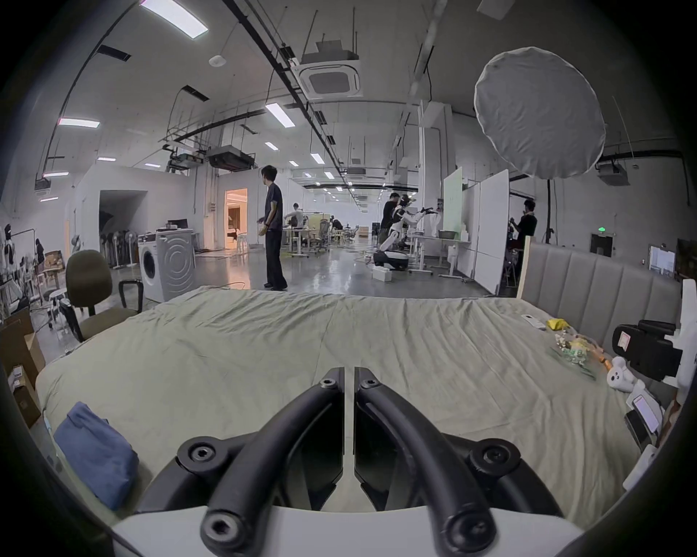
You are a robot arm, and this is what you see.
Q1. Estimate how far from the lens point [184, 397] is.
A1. 30.0 centimetres

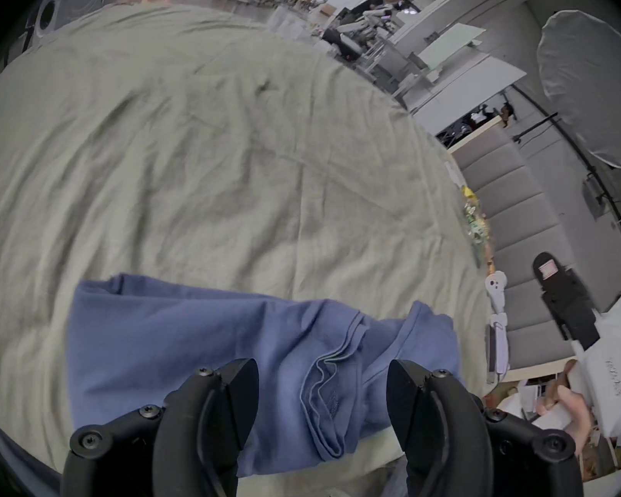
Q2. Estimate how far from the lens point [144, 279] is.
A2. 13.0 centimetres

